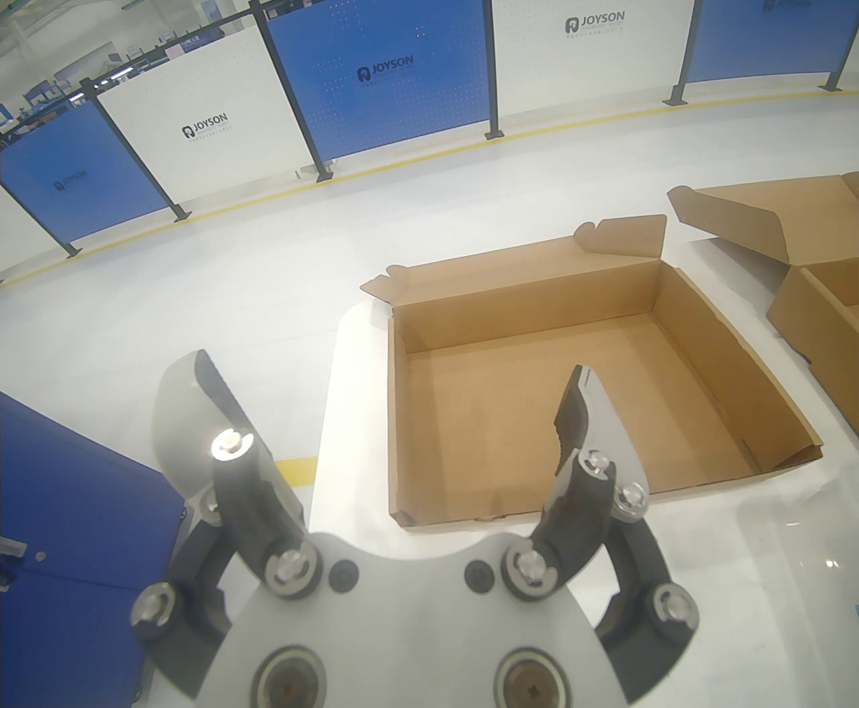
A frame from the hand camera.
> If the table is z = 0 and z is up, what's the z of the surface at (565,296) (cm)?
3.9 cm
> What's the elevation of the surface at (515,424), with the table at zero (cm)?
0.0 cm
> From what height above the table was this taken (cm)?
31.3 cm
